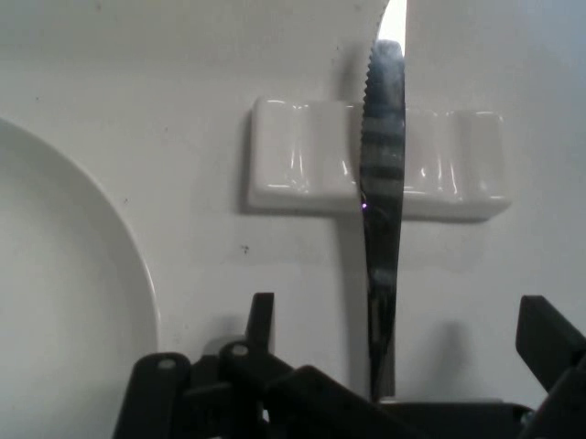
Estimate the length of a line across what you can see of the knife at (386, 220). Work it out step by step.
Real size: about 1.5 cm
Opposite edges: (364, 220), (401, 221)
Size in pixels = sqrt((401 - 364)^2 + (221 - 220)^2) = 37 px
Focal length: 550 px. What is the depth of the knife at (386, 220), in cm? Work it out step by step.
Distance from the camera = focal length * real size / size in pixels = 550 * 1.5 / 37 = 22.3 cm
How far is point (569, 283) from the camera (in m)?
0.241
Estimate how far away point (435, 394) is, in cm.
22.6
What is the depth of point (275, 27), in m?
0.248
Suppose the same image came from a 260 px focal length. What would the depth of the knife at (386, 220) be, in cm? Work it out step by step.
Distance from the camera = focal length * real size / size in pixels = 260 * 1.5 / 37 = 10.5 cm
